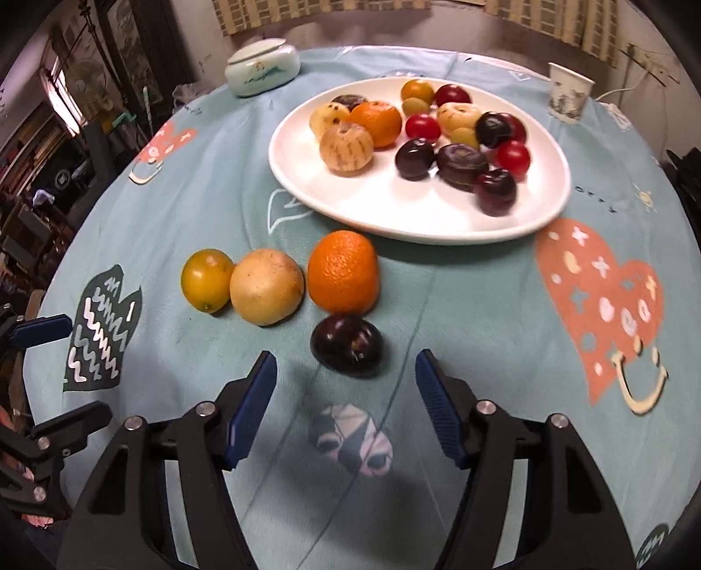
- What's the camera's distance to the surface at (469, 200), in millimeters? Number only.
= 172
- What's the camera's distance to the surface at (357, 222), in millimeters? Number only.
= 137
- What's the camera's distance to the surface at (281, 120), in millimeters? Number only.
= 273
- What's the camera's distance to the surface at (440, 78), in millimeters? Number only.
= 295
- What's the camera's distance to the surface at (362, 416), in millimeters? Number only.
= 126
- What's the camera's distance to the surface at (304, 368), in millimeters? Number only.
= 141
